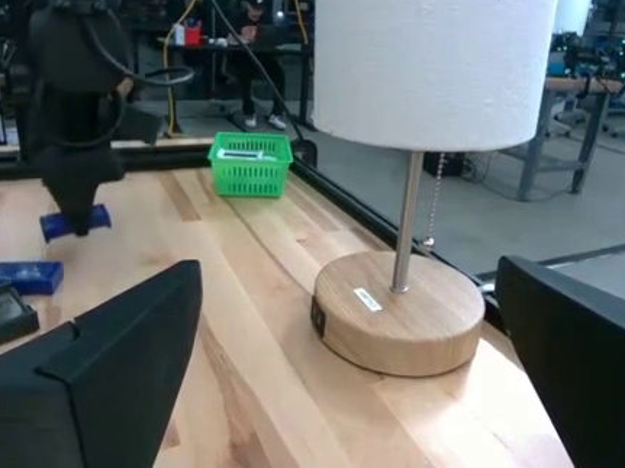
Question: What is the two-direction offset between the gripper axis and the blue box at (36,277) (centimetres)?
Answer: Left: 24.8 cm, down: 14.1 cm.

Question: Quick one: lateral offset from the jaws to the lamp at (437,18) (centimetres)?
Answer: Right: 5.5 cm.

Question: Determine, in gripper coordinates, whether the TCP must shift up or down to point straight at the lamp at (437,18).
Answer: Up.

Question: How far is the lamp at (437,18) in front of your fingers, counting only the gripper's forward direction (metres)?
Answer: 0.175 m.

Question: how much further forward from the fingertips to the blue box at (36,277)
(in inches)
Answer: 10.1 in.

